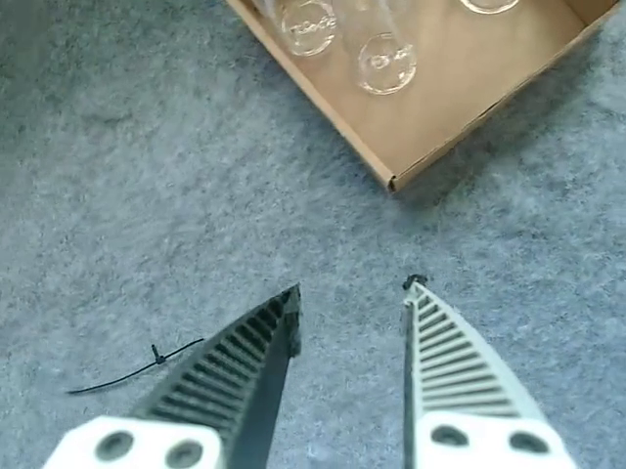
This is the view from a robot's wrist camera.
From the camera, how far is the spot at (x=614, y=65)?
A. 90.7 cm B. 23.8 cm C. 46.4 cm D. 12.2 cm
B. 23.8 cm

